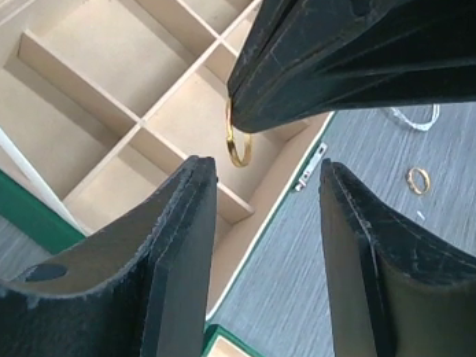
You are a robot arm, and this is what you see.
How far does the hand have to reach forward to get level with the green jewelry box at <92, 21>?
About 176 mm

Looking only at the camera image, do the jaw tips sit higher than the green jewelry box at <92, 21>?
No

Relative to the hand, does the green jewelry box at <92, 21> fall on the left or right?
Left

